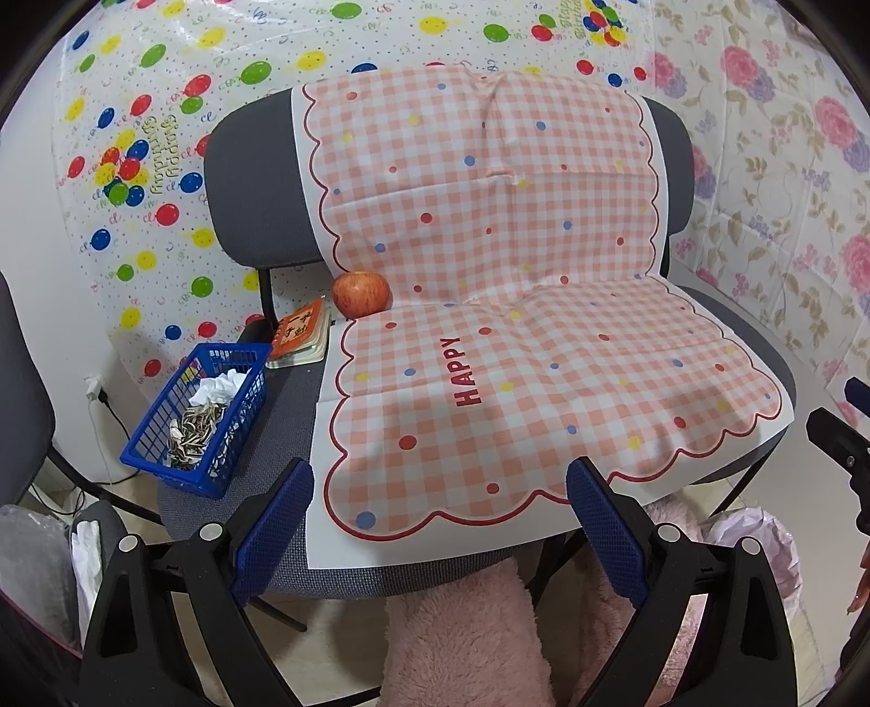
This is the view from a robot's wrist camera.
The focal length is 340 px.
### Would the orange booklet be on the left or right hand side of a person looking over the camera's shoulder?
left

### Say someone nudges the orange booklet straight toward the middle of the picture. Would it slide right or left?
right

